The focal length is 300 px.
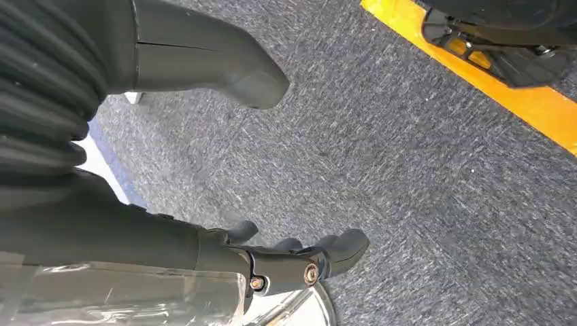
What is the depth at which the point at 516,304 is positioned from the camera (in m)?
0.54

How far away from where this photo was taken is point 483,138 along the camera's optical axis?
52.3cm

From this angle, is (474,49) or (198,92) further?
(198,92)

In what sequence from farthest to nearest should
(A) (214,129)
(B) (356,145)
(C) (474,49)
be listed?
(A) (214,129)
(B) (356,145)
(C) (474,49)

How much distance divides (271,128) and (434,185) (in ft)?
1.38

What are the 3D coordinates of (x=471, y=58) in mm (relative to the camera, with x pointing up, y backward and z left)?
(186, -508, -318)

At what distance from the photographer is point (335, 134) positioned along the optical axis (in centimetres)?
68.8

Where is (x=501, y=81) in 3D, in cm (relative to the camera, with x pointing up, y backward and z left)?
(14.1, -49.2, -36.0)

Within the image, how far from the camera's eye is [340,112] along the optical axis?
672mm

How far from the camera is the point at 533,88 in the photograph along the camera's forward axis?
47.5cm

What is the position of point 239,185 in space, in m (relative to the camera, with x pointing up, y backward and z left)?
(-0.063, -0.893, 0.151)

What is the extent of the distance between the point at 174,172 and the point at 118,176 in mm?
423

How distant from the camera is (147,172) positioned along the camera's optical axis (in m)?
1.17

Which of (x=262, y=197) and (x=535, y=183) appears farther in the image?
(x=262, y=197)

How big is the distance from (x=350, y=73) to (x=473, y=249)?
43.5 centimetres

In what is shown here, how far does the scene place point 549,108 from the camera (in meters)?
0.47

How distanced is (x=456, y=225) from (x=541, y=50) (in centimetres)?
32.6

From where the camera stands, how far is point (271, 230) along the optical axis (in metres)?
0.85

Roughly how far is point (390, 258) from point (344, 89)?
39.6cm

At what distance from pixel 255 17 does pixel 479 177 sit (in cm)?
63.7

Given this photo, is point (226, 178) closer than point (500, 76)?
No

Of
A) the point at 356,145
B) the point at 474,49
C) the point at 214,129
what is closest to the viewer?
the point at 474,49

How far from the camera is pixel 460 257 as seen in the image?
57.9 centimetres
